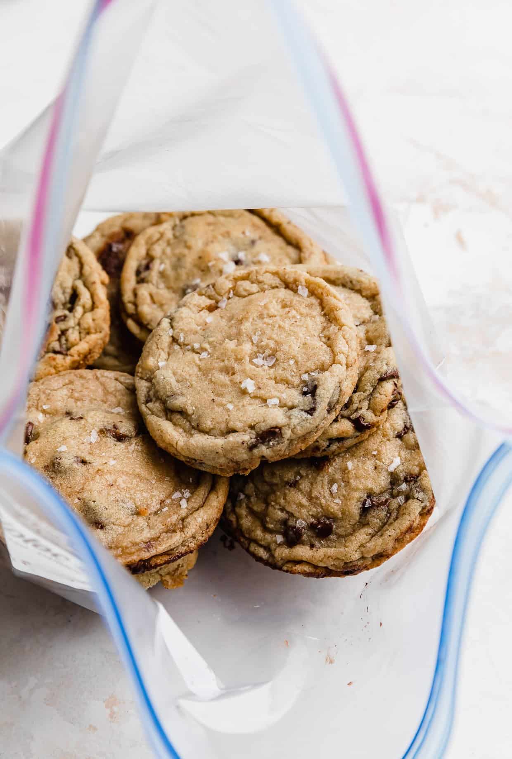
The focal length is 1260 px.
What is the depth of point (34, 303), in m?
0.363
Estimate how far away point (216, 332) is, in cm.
47.4
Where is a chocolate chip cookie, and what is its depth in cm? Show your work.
Location: (247, 370)
Edges: (148, 430), (346, 307)
Size in the image = sqrt((346 - 148)^2 + (430 - 307)^2) = 233 px
Physical size ≈ 8.5 cm
Depth = focal length * physical size / size in the image = 1260 * 8.5 / 233 = 46.0 cm
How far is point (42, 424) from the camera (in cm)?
47.5
